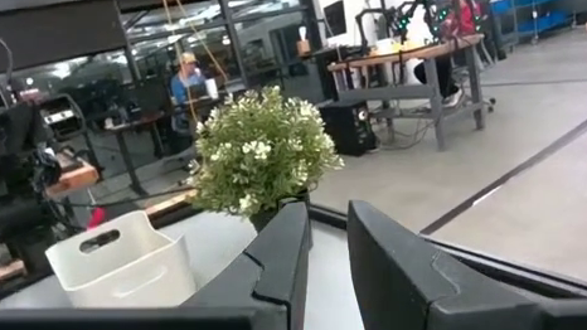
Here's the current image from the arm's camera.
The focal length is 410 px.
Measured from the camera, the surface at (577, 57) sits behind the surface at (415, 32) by 1.3 m.
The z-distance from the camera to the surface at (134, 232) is 0.6 m.
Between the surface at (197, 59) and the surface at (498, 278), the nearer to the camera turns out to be the surface at (498, 278).
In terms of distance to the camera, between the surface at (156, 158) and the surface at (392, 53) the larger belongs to the surface at (156, 158).
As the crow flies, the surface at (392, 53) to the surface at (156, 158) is 2.8 m.
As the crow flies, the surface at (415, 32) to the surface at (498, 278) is 3.5 m.
